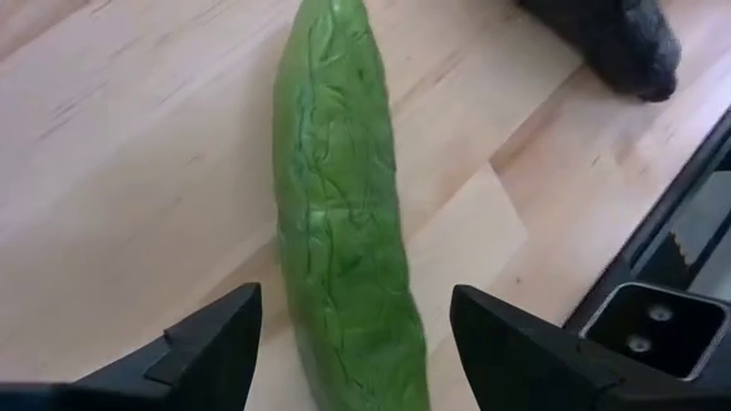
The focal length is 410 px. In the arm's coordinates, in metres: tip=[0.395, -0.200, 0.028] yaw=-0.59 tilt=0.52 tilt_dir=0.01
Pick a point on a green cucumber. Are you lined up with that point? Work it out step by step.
Green cucumber: at (343, 255)
Going straight down, the gripper lands at: (364, 304)
Error right in the image ≈ -0.007 m
Error up in the image ≈ 0.014 m
Image right, in the arm's axes = (cos(yaw), sin(yaw)) = (cos(-0.59), sin(-0.59)) = (0.831, -0.556)
Image up, in the arm's axes = (-sin(yaw), cos(yaw)) = (0.556, 0.831)
Move = error right × image right + error up × image up = -0.007 × (0.831, -0.556) + 0.014 × (0.556, 0.831) = (0.002, 0.016) m
Target = tip + move = (0.395, -0.200) + (0.002, 0.016) = (0.397, -0.184) m
Length of the move = √(0.002² + 0.016²) = 0.016 m
Lined up (within 0.02 m)? 0.016 < 0.02, so yes
